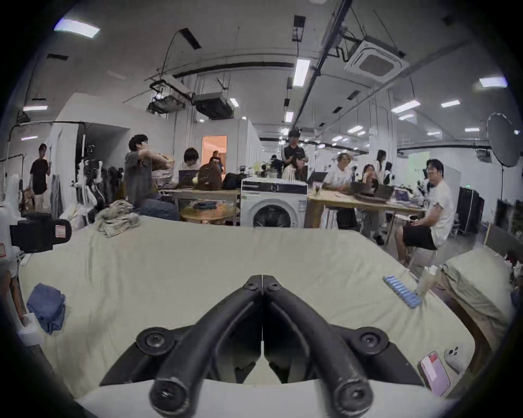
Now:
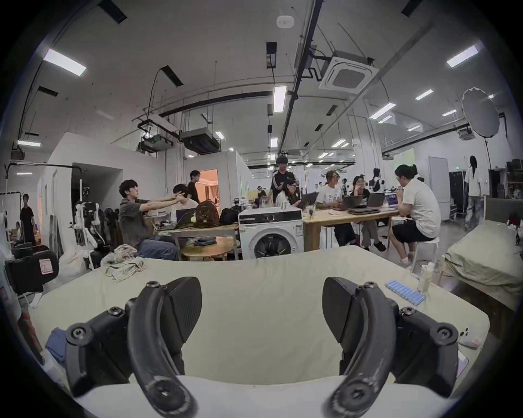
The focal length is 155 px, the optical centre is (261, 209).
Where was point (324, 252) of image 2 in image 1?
[324, 232]
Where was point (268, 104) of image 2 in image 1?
[289, 77]
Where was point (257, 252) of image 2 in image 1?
[255, 222]
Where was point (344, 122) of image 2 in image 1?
[364, 109]
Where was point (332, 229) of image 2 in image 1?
[334, 211]
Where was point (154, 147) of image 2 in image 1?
[165, 108]
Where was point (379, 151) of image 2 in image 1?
[394, 147]
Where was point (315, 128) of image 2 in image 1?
[333, 109]
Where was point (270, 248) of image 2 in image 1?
[269, 220]
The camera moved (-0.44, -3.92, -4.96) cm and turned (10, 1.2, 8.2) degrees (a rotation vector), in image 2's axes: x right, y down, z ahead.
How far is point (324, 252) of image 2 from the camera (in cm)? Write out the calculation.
In image 1: (324, 232)
Lens distortion: too large to triangulate
Depth by eye ≈ 100.2 cm
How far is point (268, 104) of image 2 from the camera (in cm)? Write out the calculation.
In image 1: (289, 77)
Lens distortion: too large to triangulate
Depth by eye ≈ 589.4 cm
